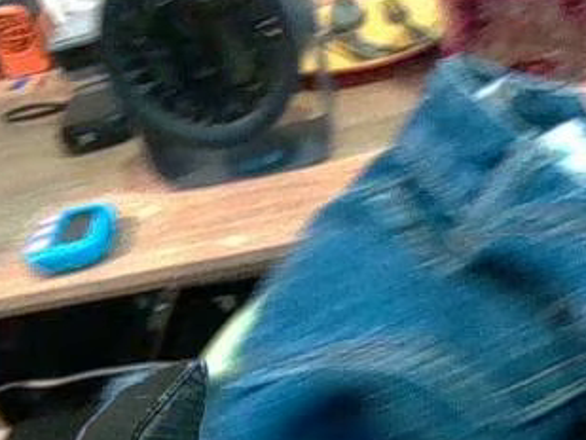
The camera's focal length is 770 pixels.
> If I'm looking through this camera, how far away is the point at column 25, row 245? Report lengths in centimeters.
about 63.2 cm
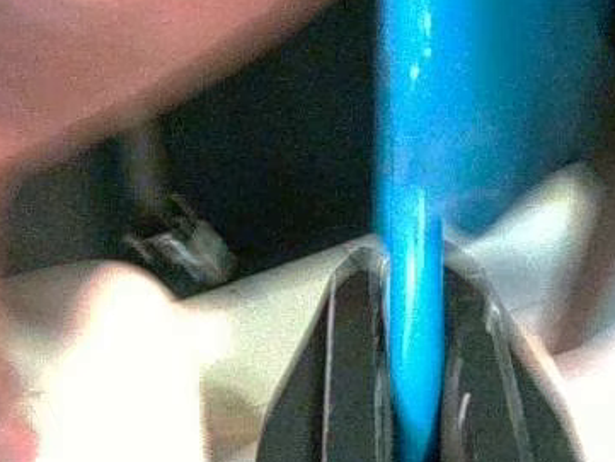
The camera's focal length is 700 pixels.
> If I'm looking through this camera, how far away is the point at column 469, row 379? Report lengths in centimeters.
about 7.4 cm
